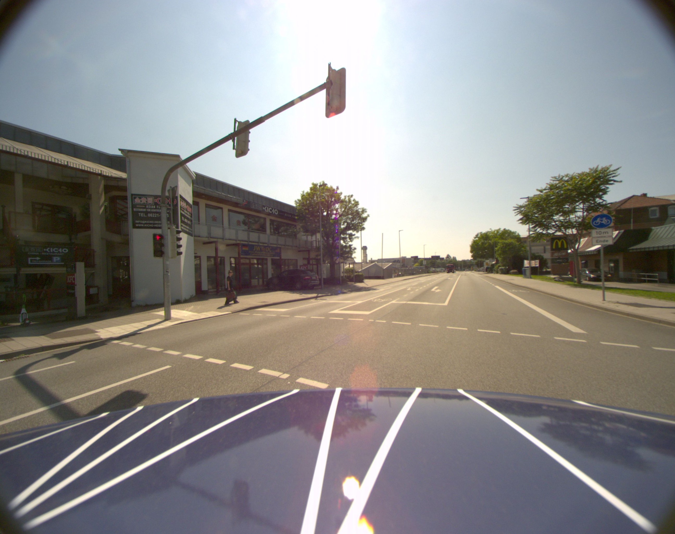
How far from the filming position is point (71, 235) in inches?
529

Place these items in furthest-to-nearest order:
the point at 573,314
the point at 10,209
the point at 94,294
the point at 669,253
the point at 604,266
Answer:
the point at 604,266, the point at 669,253, the point at 10,209, the point at 94,294, the point at 573,314

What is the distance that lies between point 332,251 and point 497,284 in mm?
15307

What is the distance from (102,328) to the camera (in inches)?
305

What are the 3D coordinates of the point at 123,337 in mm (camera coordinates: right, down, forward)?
(-6334, 1980, 6957)

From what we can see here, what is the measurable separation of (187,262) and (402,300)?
12210 mm

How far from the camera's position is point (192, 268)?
47.7 feet

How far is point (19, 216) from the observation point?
39.6 ft

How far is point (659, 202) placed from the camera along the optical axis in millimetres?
45575

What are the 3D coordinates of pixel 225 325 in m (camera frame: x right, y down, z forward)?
(-3.88, 1.90, 8.09)

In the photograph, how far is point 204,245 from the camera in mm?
17459

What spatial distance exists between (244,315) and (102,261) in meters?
9.15

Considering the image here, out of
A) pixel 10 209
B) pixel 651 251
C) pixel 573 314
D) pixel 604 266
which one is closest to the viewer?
pixel 573 314

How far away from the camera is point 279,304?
12.5 metres

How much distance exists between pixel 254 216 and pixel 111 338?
1697 centimetres

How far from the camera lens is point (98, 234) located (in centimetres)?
1231

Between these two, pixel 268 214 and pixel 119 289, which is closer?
pixel 119 289

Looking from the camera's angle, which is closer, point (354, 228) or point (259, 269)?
point (259, 269)

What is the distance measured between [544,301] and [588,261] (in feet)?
105

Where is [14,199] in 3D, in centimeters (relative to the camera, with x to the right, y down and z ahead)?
(-1909, -409, 1394)

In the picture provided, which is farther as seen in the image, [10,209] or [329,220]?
[329,220]

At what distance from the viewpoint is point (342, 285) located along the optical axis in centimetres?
2543

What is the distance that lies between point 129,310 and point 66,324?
2531 mm
